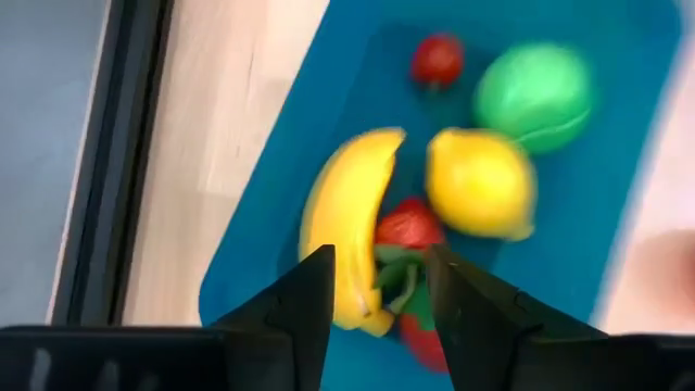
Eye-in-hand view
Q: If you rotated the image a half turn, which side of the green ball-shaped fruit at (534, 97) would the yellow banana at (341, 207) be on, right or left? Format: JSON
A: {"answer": "right"}
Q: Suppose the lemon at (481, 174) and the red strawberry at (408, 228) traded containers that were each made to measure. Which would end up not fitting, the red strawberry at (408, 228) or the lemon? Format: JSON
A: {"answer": "the lemon"}
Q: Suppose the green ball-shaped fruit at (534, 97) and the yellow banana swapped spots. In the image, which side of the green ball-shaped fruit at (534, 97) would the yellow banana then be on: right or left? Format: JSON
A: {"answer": "right"}
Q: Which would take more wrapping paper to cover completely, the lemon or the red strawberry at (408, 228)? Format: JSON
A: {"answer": "the lemon"}
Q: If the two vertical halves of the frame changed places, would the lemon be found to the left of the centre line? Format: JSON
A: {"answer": "yes"}
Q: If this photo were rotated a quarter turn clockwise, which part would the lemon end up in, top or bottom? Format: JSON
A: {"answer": "bottom"}
